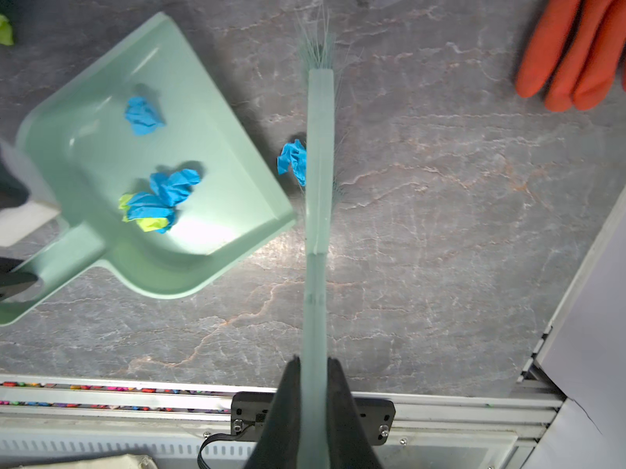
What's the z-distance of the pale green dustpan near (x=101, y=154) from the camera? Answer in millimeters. It's 189 mm away.
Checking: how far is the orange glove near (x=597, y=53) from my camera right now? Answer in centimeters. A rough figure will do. 18 cm or so.
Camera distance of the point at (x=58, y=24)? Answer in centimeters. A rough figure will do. 17 cm.
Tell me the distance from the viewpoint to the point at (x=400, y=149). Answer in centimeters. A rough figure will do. Roughly 21 cm from the viewpoint.
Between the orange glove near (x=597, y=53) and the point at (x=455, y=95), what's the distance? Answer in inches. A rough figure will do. Looks like 4 in.
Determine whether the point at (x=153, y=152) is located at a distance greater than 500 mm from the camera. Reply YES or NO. NO
